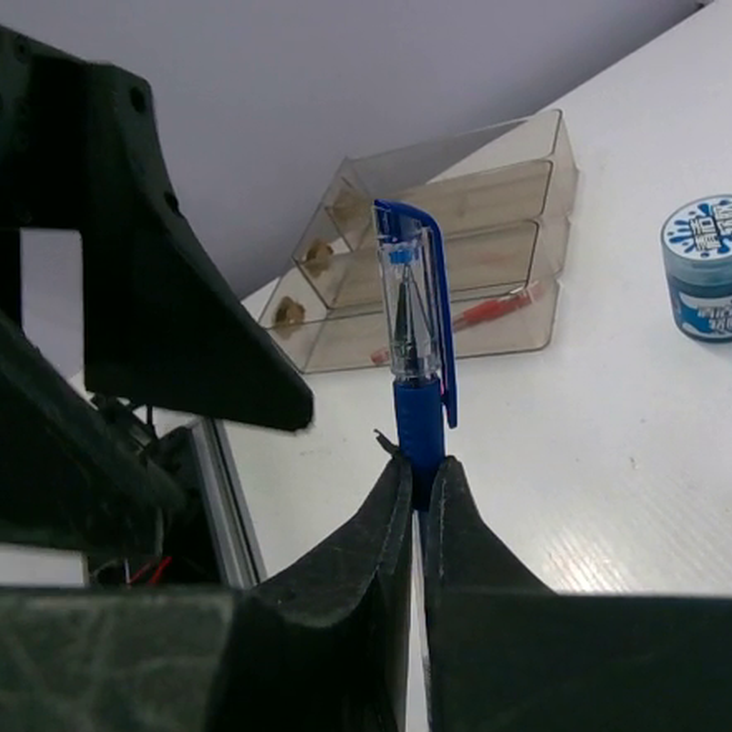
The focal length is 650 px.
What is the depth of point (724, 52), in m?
0.65
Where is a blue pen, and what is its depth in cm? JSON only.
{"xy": [409, 235], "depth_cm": 12.4}
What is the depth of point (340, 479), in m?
0.47
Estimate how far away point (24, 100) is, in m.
0.17
